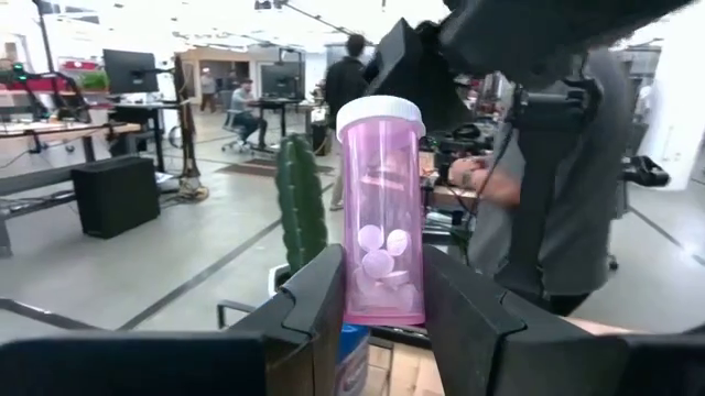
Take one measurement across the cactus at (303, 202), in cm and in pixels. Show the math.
True size ≈ 6.4 cm
Endpoints: (278, 205), (322, 200)
Size in pixels = sqrt((322 - 278)^2 + (205 - 200)^2) = 44 px
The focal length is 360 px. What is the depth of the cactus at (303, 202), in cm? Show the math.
Depth = focal length * true size / size in pixels = 360 * 6.4 / 44 = 52.4 cm
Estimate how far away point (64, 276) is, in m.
2.363
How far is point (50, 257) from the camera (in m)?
2.577
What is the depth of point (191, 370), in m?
0.035
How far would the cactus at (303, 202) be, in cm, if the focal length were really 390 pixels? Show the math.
Depth = focal length * true size / size in pixels = 390 * 6.4 / 44 = 56.7 cm
